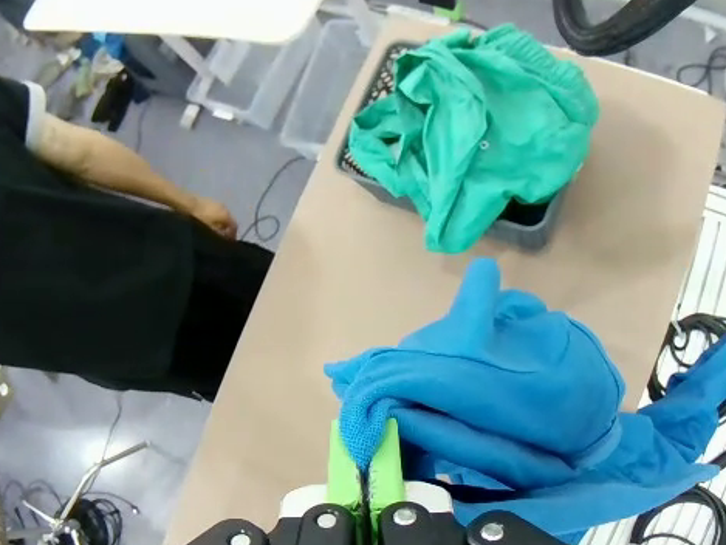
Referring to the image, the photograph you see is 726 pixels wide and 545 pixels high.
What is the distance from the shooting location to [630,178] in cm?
72.9

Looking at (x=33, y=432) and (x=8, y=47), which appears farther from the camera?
(x=8, y=47)

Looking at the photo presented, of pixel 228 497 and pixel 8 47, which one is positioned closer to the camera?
pixel 228 497

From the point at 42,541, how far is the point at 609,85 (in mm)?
2709

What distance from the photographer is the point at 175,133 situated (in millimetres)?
2325

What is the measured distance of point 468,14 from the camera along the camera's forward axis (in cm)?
193.8

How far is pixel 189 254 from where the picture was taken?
35.76 inches

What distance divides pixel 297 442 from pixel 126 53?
1910 mm

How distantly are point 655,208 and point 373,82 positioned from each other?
436 millimetres

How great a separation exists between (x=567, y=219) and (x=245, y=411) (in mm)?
570

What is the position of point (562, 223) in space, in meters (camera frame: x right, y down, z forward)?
(0.279, -0.070, 0.752)

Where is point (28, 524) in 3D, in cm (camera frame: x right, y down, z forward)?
(-162.6, 117.1, 215.9)

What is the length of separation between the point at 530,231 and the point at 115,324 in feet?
2.03

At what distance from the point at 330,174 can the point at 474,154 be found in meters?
0.35

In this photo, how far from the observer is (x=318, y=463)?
799 mm

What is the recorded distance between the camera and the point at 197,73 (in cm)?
225.3

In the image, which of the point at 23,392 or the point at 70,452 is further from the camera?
the point at 23,392

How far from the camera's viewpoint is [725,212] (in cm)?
79.6

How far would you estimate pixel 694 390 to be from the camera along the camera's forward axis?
0.70 m

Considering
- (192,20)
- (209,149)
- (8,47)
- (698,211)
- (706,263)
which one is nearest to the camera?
(698,211)

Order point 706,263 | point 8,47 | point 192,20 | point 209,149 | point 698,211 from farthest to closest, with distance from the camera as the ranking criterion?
point 8,47 → point 209,149 → point 192,20 → point 706,263 → point 698,211

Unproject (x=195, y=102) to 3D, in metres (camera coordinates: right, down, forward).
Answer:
(-0.702, -0.709, 2.209)

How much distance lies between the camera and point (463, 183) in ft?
2.05
